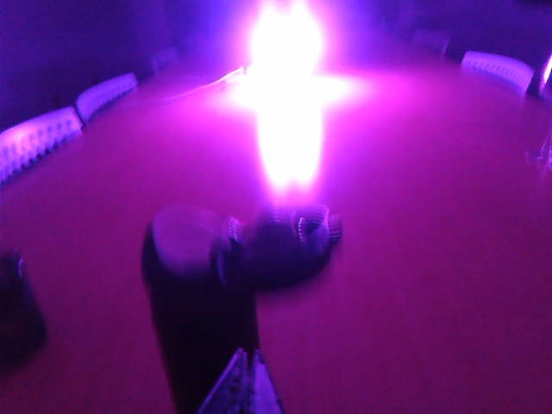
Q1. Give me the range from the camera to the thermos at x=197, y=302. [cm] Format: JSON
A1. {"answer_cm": 21.6}

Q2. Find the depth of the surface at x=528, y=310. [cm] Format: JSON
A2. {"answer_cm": 46.4}

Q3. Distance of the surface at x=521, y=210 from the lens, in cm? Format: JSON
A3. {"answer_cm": 67.3}

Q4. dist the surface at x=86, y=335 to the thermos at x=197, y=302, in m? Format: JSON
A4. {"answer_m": 0.329}

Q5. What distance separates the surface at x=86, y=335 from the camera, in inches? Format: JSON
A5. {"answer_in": 18.5}

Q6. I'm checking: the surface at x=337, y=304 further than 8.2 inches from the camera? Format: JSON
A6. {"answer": true}

